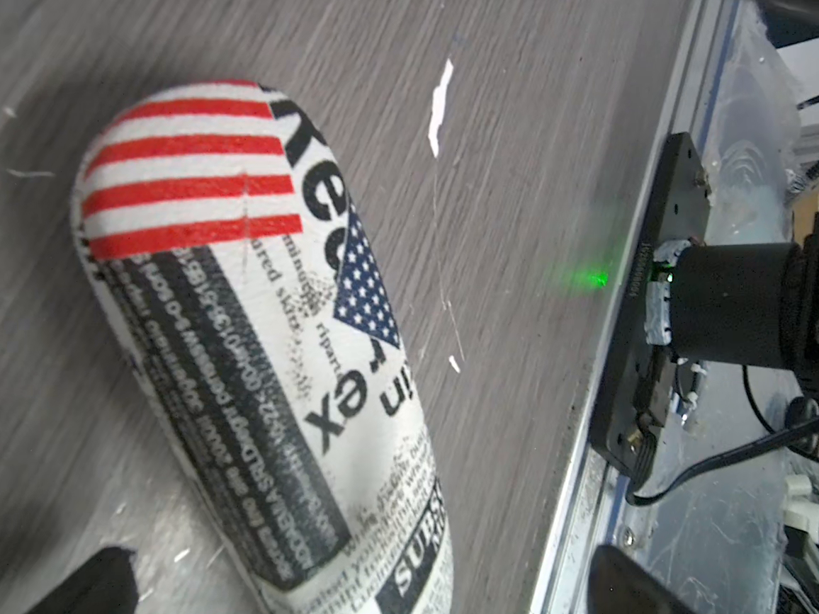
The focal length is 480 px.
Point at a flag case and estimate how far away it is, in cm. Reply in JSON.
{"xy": [261, 357], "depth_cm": 8.9}
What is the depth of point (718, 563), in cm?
40.3
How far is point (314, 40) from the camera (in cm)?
14.0
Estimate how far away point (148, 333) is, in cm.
8.4
